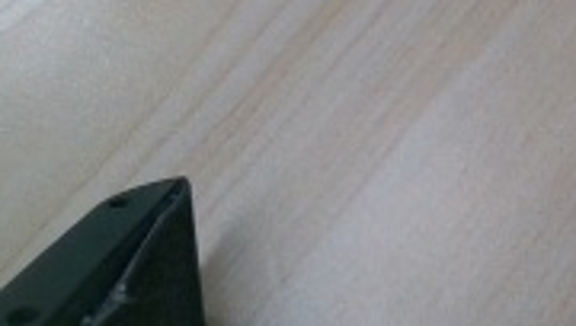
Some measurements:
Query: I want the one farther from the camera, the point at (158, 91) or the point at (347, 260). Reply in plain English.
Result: From the camera's viewpoint, the farther of the point at (158, 91) and the point at (347, 260) is the point at (158, 91).
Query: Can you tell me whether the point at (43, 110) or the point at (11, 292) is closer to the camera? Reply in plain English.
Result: Between the point at (43, 110) and the point at (11, 292), the one closer to the camera is the point at (11, 292).
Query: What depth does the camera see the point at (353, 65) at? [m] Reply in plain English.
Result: The depth of the point at (353, 65) is 0.129 metres.
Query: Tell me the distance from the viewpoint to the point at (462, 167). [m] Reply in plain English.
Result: From where the picture was taken, the point at (462, 167) is about 0.116 metres away.
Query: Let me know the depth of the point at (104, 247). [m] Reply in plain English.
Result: From the viewpoint of this photo, the point at (104, 247) is 0.076 metres away.
